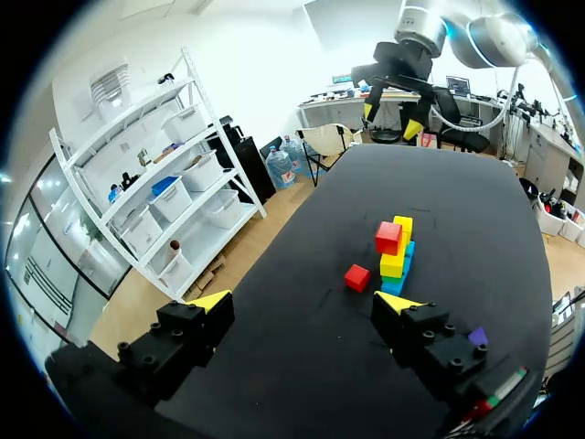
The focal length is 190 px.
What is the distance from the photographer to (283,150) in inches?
80.71

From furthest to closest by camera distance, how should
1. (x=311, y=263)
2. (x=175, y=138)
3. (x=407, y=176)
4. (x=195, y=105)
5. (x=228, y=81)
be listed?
(x=228, y=81)
(x=175, y=138)
(x=195, y=105)
(x=407, y=176)
(x=311, y=263)

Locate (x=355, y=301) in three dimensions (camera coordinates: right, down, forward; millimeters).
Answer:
(88, 127, 288)

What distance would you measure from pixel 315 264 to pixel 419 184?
1.156ft

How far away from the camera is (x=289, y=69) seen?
213.8 cm

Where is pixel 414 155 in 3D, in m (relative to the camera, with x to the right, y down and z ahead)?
(0.390, -0.234, 0.553)

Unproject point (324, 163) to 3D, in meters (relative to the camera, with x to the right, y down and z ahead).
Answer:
(0.257, -0.687, 2.109)

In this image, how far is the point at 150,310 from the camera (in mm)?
1285

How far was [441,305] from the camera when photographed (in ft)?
0.73

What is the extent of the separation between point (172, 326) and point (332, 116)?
3453mm

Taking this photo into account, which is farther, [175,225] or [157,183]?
[157,183]

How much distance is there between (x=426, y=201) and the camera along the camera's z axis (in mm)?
391

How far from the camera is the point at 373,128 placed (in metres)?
2.62

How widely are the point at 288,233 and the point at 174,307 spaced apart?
15.36 inches

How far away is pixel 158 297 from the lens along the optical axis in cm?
138.9

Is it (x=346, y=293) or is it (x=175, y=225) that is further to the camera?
(x=175, y=225)

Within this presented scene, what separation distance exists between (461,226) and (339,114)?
3.10m

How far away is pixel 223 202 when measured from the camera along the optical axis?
5.206 ft

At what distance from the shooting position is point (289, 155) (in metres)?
2.04

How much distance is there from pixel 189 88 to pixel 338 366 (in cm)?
175.2

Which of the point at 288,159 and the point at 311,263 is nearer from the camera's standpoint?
the point at 311,263

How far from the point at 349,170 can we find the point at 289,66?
104.04 inches

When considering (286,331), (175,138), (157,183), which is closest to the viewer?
(286,331)
